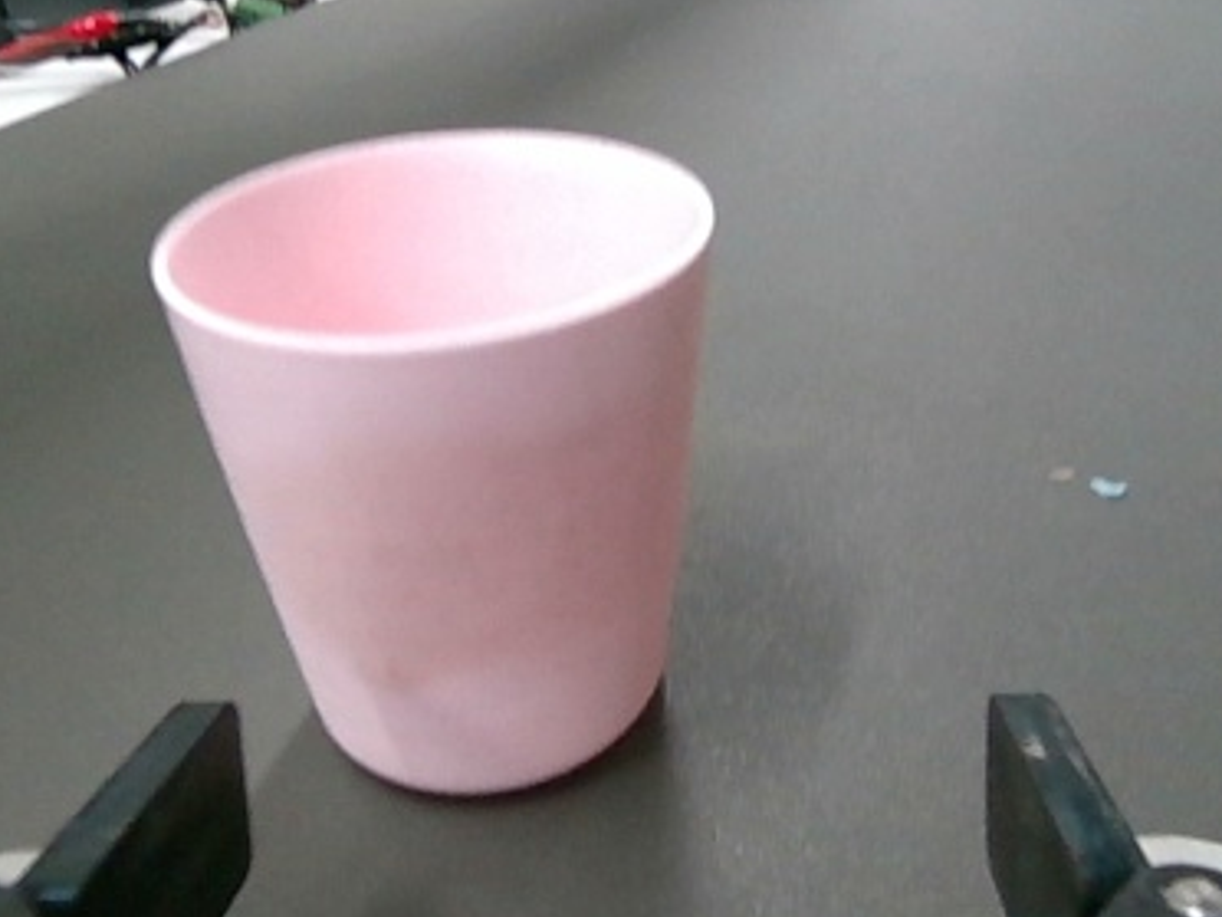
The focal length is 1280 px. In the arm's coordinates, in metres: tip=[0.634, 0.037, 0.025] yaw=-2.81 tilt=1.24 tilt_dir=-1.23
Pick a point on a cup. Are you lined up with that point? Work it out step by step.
Cup: pixel (441, 448)
Going straight down, the gripper lands at: (634, 900)
Error right in the image ≈ -0.019 m
Error up in the image ≈ 0.007 m
Image right, in the arm's axes = (cos(yaw), sin(yaw)) = (cos(-2.81), sin(-2.81)) = (-0.946, -0.326)
Image up, in the arm's axes = (-sin(yaw), cos(yaw)) = (0.326, -0.946)
Move = error right × image right + error up × image up = -0.019 × (-0.946, -0.326) + 0.007 × (0.326, -0.946) = (0.020, 0.000) m
New position = tip + move = (0.634, 0.037) + (0.020, 0.000) = (0.654, 0.037) m
Length of the move = √(0.020² + 0.000²) = 0.02000 m
Lined up (within 0.02 m)? 0.02000 ≥ 0.02, so no
